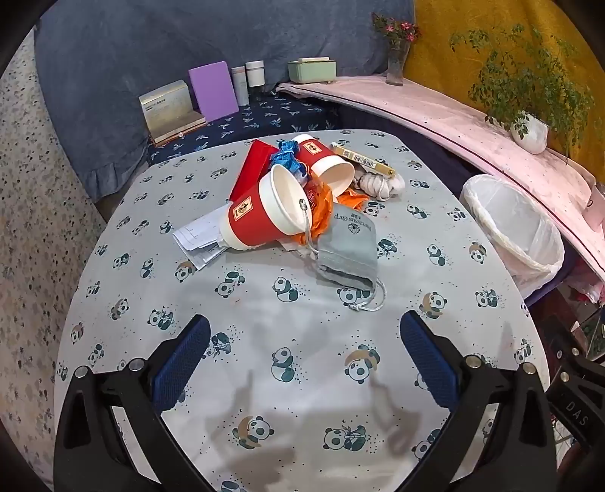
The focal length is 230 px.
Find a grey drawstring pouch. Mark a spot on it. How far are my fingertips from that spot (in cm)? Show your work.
Where the fingertips would meet: pixel (302, 306), depth ~ 13.1 cm
Grey drawstring pouch: pixel (347, 260), depth ~ 23.8 cm
Ahead = object depth - fingertip depth = 23.8 - 13.1 = 10.7 cm
Right of the fingertips ~ 4.6 cm
Down from the fingertips ~ -1.9 cm
Straight-line distance = sqrt(ahead**2 + right**2 + down**2) = sqrt(10.7**2 + 4.6**2 + (-1.9)**2) = 11.8 cm
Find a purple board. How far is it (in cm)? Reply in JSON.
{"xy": [211, 81], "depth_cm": 67.7}
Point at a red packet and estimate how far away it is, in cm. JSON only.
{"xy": [255, 166], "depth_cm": 26.6}
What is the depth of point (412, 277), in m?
0.243
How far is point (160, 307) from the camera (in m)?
0.233
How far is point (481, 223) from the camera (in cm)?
28.6
